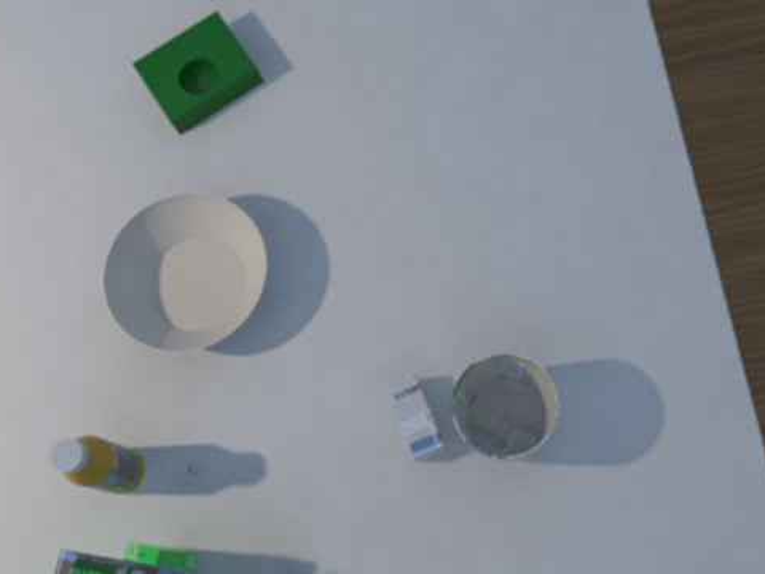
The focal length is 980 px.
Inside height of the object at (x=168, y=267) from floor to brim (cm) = 4.6
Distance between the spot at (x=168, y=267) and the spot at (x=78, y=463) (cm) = 26.3
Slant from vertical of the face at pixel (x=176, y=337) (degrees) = 41
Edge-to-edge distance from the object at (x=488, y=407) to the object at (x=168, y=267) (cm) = 22.8
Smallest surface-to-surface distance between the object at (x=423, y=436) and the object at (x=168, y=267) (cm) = 15.8
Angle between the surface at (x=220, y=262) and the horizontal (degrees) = 0
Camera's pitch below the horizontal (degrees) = 71
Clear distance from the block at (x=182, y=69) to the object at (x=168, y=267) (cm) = 9.8
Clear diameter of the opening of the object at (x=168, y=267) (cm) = 17.4
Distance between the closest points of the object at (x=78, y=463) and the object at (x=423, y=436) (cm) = 26.6
